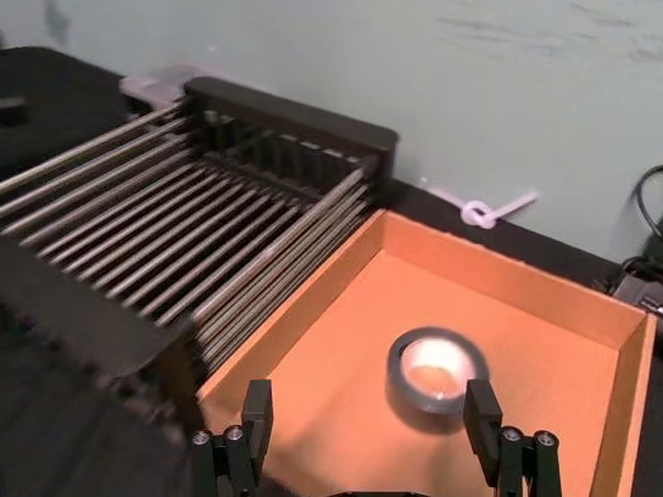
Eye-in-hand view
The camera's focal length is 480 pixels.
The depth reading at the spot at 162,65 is 635 mm.
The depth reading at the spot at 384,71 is 430 mm.
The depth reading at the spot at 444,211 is 443 mm.
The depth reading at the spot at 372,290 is 363 mm.
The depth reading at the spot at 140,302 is 350 mm.
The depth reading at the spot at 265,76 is 527 mm.
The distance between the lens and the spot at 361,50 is 433 mm.
